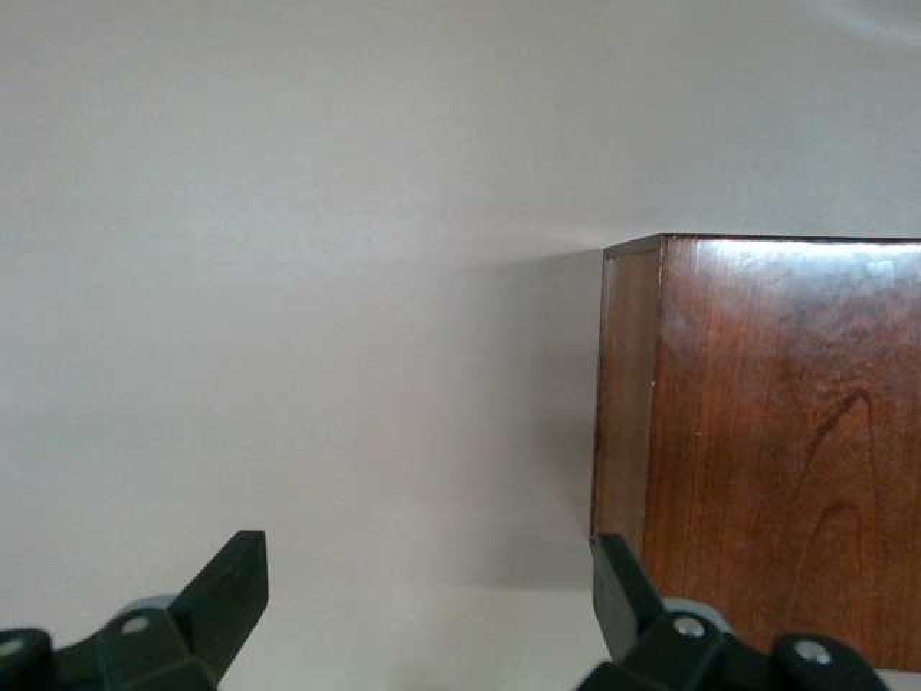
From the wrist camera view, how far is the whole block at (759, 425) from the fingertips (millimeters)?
That's about 354 millimeters.
